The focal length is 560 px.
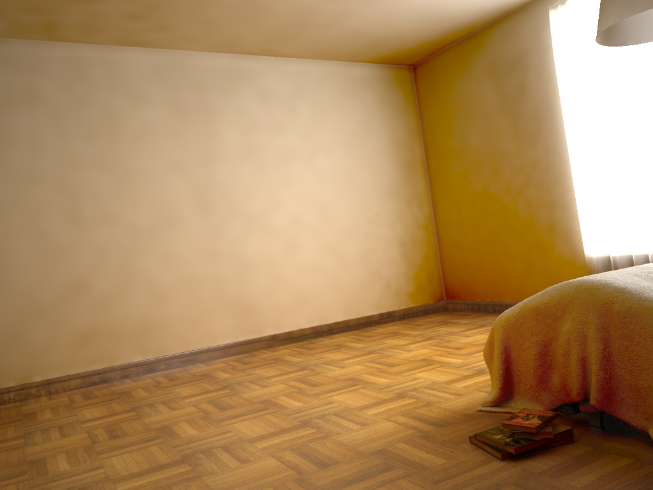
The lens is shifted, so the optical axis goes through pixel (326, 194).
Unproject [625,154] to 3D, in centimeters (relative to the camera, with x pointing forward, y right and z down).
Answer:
(376, 200, -26)

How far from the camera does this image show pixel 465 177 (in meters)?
5.19

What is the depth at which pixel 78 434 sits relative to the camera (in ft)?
8.85

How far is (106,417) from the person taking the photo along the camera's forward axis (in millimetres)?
2951

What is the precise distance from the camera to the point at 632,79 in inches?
145

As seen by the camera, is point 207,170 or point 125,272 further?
point 207,170

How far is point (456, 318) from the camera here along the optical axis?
4.93 metres

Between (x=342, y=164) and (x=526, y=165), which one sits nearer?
(x=526, y=165)

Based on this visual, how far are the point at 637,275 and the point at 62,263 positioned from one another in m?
3.52

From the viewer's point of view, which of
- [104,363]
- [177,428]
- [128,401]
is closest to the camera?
[177,428]

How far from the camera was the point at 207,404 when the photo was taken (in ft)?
9.71

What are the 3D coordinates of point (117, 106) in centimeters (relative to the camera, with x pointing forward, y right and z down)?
(427, -159, -66)

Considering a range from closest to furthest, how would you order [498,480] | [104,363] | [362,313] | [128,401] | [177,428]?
[498,480], [177,428], [128,401], [104,363], [362,313]

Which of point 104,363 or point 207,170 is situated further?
point 207,170

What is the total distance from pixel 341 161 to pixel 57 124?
93.3 inches

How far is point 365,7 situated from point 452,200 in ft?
6.78

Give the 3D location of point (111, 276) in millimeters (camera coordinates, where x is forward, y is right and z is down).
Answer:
(4076, -1553, 595)

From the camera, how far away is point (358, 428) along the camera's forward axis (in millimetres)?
2271

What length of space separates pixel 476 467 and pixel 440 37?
4013 millimetres

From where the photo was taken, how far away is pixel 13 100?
393 cm

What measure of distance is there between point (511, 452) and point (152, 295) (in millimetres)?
3063

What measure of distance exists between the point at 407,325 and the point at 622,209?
6.45 ft

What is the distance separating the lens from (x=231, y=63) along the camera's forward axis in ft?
15.7
